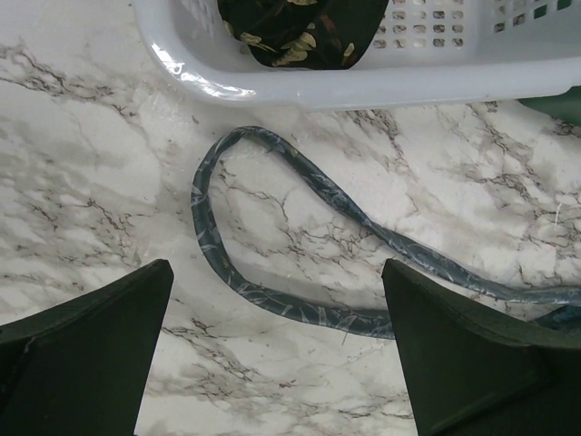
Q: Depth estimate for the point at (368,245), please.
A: about 11.3 in
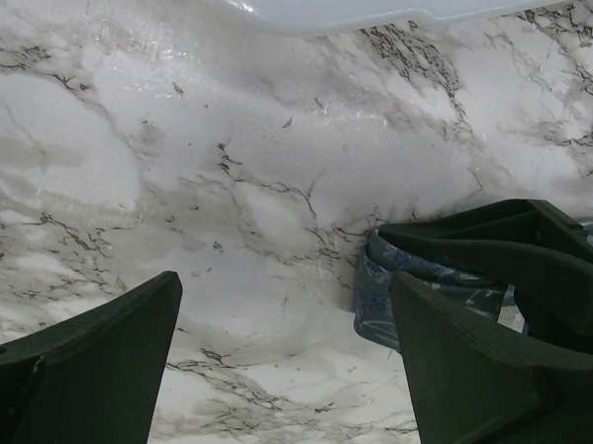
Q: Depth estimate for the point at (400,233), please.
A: about 8.1 in
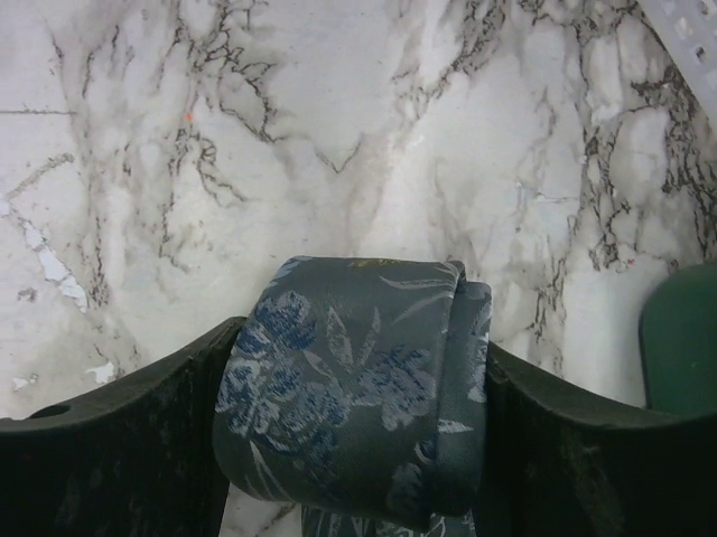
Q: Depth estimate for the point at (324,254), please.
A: about 6.2 in
